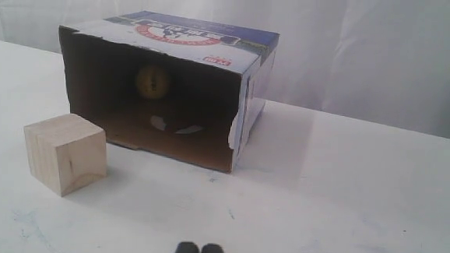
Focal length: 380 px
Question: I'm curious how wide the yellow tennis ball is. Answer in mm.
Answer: Roughly 55mm.

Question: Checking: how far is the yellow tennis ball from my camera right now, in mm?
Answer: It's roughly 630mm from the lens.

